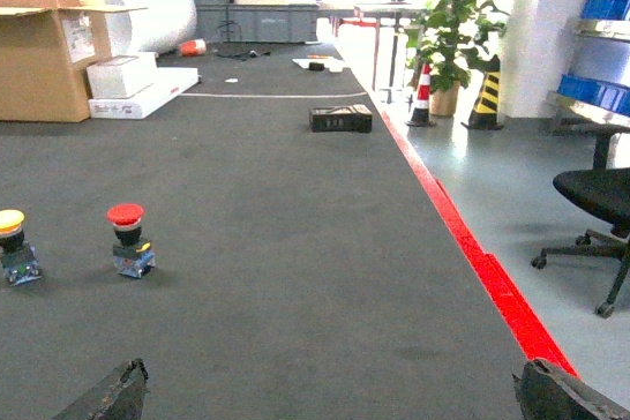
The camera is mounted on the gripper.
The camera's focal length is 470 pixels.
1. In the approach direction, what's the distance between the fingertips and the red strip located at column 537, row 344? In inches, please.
around 10.8 in
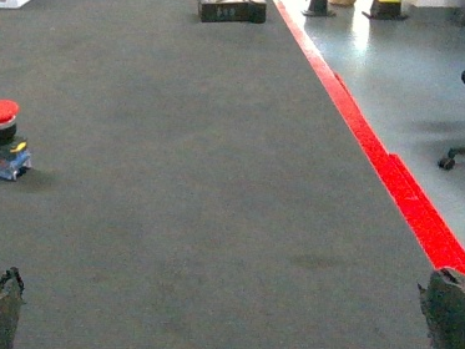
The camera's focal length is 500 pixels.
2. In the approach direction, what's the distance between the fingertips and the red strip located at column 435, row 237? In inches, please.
around 11.6 in
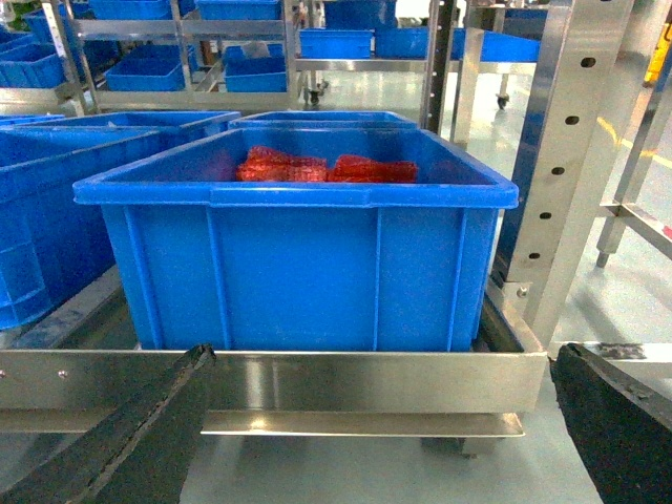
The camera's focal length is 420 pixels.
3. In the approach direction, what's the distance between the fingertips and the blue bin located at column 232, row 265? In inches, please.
around 8.8 in
